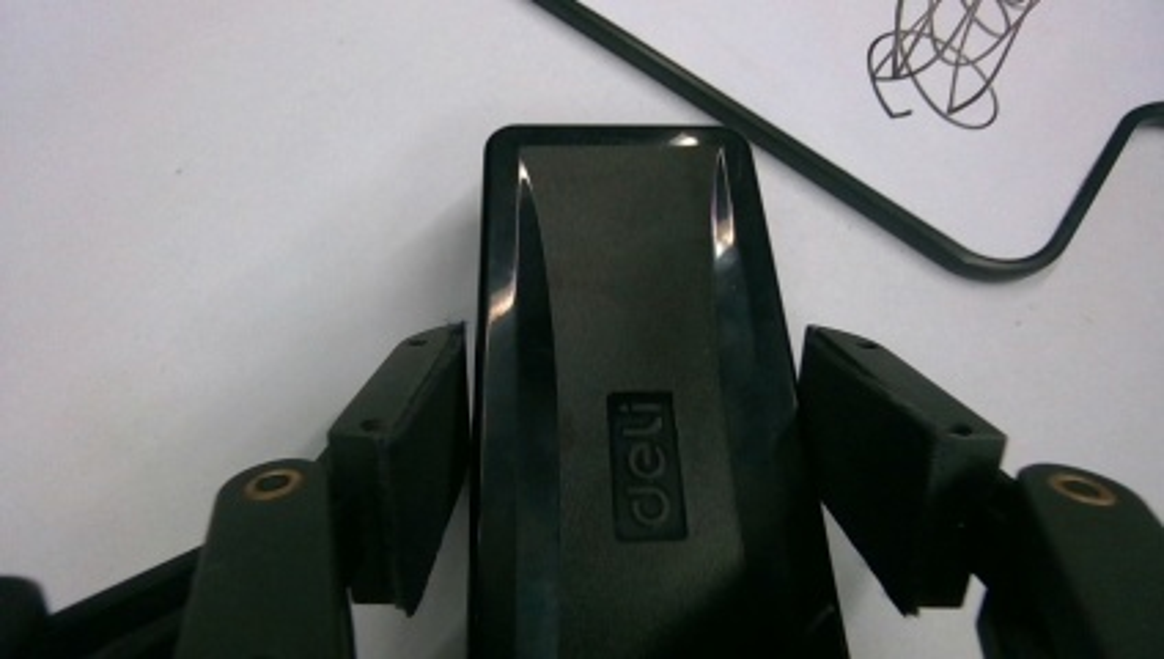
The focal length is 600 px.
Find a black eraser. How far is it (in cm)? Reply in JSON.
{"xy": [632, 413], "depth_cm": 8.0}
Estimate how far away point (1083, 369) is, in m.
0.13
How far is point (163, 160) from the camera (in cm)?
13.9
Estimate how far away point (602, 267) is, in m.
0.09
